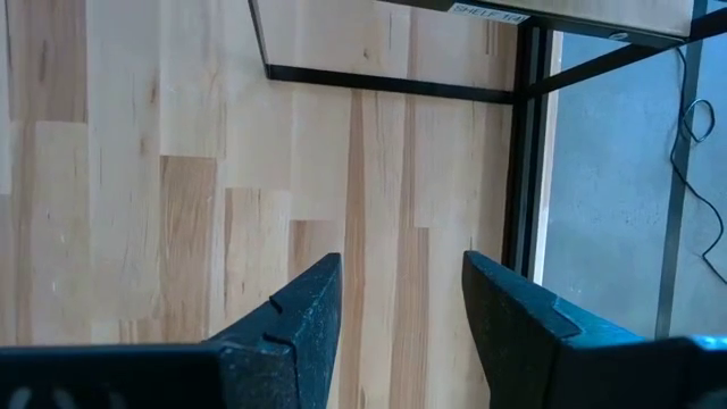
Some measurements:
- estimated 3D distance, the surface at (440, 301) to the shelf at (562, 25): 22.6 cm
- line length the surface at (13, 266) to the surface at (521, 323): 31.8 cm
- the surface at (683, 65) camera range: 144.2 cm
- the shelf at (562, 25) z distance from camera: 16.8 cm
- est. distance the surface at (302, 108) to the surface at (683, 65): 179.5 cm
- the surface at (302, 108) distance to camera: 27.8 cm
